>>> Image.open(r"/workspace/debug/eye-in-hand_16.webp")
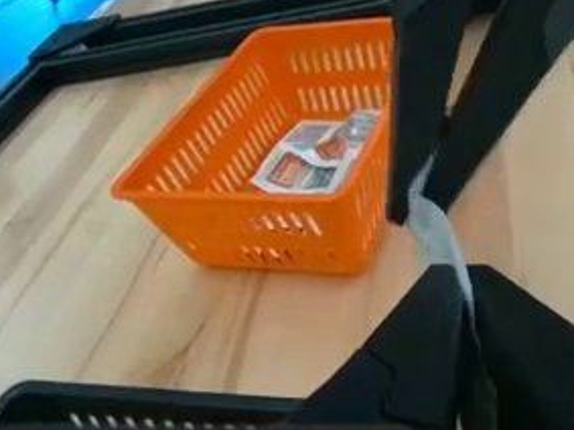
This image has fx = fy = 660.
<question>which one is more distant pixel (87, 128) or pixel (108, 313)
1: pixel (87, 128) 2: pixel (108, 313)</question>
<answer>1</answer>
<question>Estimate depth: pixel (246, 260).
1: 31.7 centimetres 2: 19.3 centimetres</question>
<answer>1</answer>
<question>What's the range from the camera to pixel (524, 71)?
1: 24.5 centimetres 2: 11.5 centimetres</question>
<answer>2</answer>
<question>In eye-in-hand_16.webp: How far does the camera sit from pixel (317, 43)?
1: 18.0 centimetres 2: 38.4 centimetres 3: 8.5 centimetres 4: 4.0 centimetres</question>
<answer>2</answer>
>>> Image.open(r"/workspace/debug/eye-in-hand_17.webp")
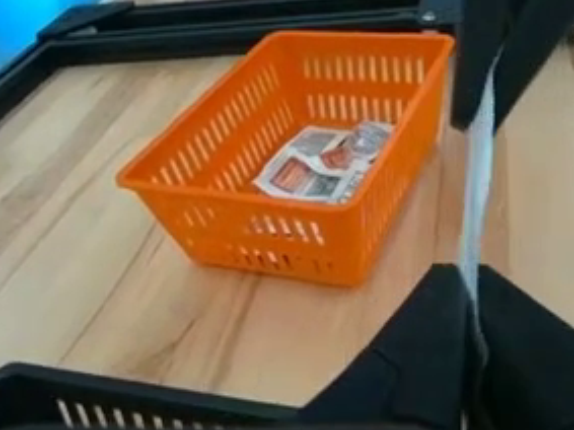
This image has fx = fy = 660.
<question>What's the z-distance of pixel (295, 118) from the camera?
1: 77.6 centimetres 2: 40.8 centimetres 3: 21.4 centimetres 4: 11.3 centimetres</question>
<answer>2</answer>
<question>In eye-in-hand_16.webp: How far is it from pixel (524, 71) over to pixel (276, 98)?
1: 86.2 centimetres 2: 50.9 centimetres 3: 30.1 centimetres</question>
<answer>3</answer>
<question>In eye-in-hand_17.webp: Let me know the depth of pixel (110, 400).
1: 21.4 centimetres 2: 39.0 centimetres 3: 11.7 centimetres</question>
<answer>1</answer>
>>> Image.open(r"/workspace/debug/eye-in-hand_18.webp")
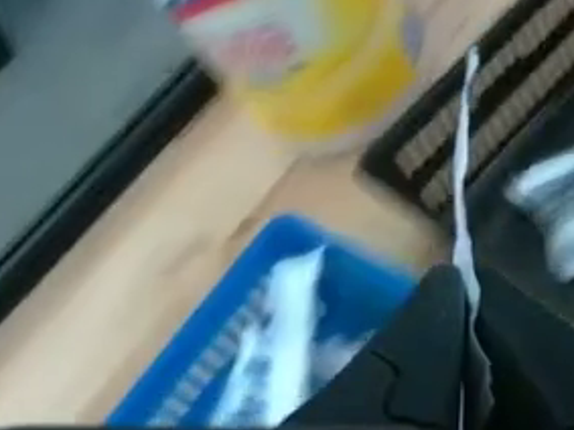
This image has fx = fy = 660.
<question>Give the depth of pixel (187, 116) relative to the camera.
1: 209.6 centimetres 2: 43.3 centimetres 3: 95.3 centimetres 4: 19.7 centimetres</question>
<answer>2</answer>
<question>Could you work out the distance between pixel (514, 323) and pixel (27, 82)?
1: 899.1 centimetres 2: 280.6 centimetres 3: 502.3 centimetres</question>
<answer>2</answer>
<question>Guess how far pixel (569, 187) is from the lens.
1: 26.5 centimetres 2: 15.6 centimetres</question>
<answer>1</answer>
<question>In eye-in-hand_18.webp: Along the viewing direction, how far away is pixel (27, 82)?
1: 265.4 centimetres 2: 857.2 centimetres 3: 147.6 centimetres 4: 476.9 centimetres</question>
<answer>1</answer>
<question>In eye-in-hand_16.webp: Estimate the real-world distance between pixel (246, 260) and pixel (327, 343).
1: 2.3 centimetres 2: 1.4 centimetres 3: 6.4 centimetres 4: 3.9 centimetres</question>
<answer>3</answer>
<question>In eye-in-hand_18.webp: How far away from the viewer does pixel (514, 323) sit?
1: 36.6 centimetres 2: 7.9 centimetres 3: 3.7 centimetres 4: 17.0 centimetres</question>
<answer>2</answer>
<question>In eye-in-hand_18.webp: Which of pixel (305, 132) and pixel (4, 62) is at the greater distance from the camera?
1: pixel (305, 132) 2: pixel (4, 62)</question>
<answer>2</answer>
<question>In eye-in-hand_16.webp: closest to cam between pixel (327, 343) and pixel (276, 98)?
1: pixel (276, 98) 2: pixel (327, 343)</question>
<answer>2</answer>
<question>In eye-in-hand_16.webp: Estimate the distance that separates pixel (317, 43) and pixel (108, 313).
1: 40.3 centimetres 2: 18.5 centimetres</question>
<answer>2</answer>
